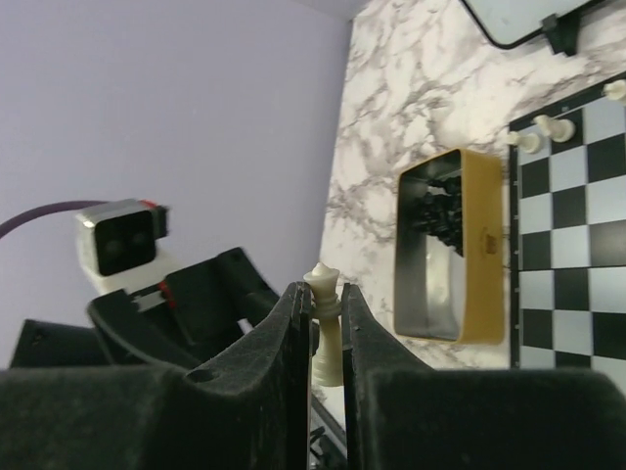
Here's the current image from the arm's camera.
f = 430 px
Is the spot at (317,211) or the spot at (504,55) the nearer one?
A. the spot at (317,211)
B. the spot at (504,55)
B
Given the spot at (169,166) and the spot at (509,276), return the one farther from the camera.
A. the spot at (169,166)
B. the spot at (509,276)
A
How far is the spot at (467,216) from me, looking through this camera?
A. 0.383 m
B. 0.630 m
C. 0.141 m
D. 0.233 m
A
So how far away from us is the spot at (416,290) in this picture?
A. 0.493 m
B. 0.297 m
A
